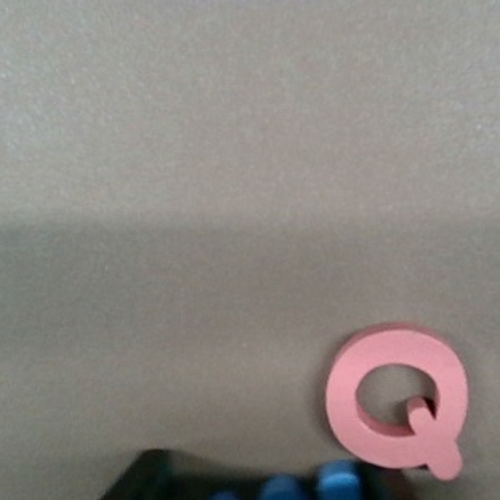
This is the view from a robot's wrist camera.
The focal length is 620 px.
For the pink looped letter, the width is 1.3 in.
